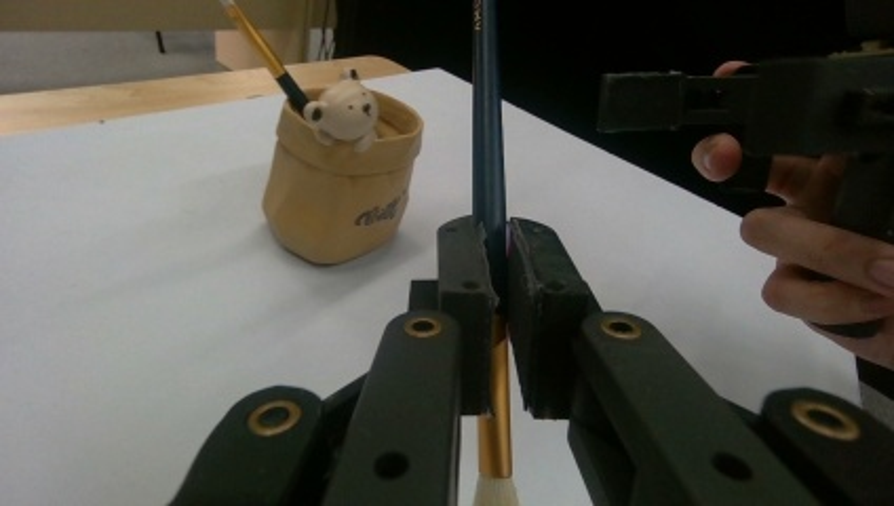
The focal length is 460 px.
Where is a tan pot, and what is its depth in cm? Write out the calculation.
Pixel: (336, 195)
Opposite edges: (272, 163), (407, 189)
Apparent size = √((407 − 272)² + (189 − 163)²) = 137 px
True size ≈ 7.4 cm
Distance = focal length × true size / apparent size = 460 × 7.4 / 137 = 24.8 cm
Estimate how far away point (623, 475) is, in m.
0.065
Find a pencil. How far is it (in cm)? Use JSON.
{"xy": [287, 79], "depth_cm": 22.7}
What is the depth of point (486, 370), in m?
0.082
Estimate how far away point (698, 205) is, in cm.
45.6
